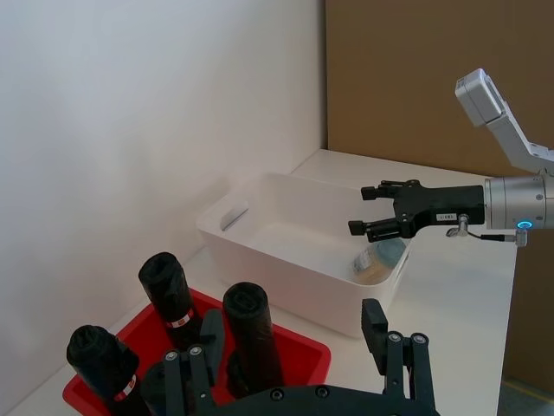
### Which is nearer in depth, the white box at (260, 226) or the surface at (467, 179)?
The white box at (260, 226).

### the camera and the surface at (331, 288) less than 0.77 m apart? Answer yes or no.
Yes.

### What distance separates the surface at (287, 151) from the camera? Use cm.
Around 84.0 cm.

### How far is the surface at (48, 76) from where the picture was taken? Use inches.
Around 14.5 in.

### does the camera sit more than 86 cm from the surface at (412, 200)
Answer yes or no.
No.

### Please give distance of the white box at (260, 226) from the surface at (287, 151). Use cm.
Around 26.0 cm.

